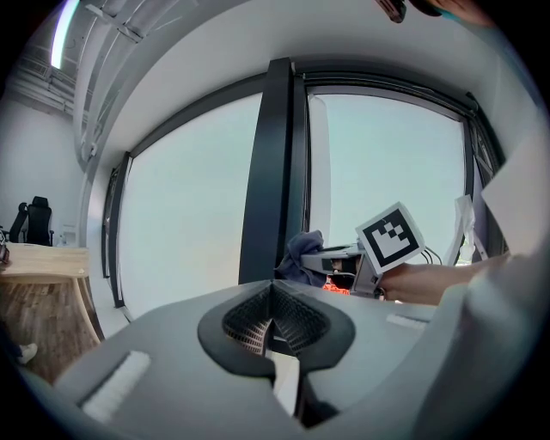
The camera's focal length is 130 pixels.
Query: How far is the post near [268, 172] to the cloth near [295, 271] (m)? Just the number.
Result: 0.202
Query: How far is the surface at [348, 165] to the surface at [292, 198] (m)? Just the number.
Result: 0.325
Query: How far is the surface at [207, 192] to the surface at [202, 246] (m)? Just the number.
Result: 0.244
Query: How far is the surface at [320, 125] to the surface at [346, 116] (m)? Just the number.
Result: 0.118
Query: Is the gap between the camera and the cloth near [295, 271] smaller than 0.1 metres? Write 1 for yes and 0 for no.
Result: 0
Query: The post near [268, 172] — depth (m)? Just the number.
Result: 0.253
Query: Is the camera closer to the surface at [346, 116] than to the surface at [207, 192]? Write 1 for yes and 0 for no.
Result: 1
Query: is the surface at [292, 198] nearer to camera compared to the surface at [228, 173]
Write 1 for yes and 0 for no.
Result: 1
